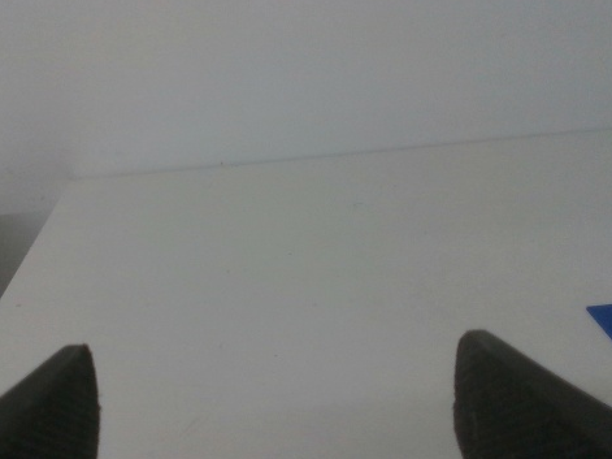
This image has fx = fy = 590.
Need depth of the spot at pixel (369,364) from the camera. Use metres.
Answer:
0.351
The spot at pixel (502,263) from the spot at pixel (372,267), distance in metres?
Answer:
0.092
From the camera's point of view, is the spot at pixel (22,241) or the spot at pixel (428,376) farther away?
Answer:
spot at pixel (22,241)
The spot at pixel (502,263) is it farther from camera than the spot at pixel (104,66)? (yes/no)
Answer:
No.
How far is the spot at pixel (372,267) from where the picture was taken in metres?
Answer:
0.442
